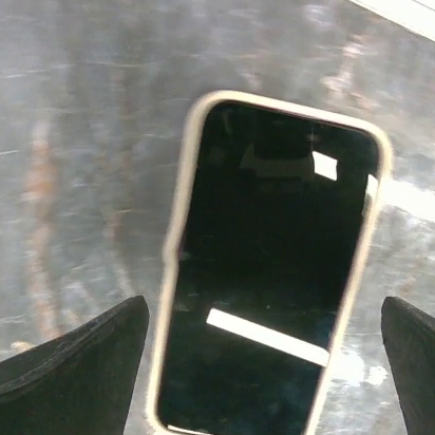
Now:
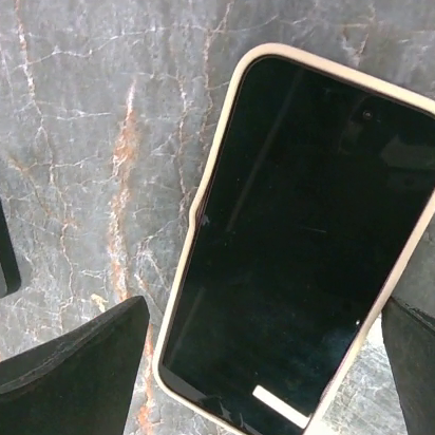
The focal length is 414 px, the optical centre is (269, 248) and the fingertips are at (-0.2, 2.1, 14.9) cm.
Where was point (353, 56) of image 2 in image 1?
[251, 80]
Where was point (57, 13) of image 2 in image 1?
out of view
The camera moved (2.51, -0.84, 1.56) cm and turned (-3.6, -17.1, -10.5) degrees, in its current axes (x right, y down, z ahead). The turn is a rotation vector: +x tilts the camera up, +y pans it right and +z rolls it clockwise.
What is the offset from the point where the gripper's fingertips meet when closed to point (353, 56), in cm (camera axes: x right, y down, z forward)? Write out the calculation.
Same point in image 1: (251, 80)
Lens distortion: small
Corrected for the turn = (251, 80) rotated by (3.6, 17.1, 10.5) degrees = (414, 52)
Parallax in x = 414 − 353 = 61 px
Pixels from centre = 414 − 269 = 145 px
Depth = (focal length × move right − pixels from centre × move ahead) ÷ parallax = (414 × 2.51 − 145 × 1.56) ÷ 61 = (1039.14 − 226.2) ÷ 61 = 812.94 ÷ 61 = 13.3 cm
Right of the camera = (x − centre x) × depth ÷ focal length = (353 − 269) × 13.3 ÷ 414 = 2.7 cm
Down from the camera = (y − centre y) × depth ÷ focal length = (56 − 248) × 13.3 ÷ 414 = -6.2 cm
From the fingertips = (right, down, depth) − fingertips = (2.7, -6.2, 13.3) − (-0.2, 2.1, 14.9) = (2.9, -8.3, -1.6) cm
Between the fingers? no
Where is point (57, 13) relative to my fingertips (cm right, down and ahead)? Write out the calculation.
Same point in image 1: out of view, so can't triangulate
Depth ≈ 15.6 cm
Right of the camera ≈ -8.1 cm
Down from the camera ≈ -9.0 cm
From the fingertips = (right, down, depth) − fingertips = (-8.1, -9.0, 15.6) − (-0.2, 2.1, 14.9) = (-7.9, -11.1, 0.7) cm
Between the fingers? no
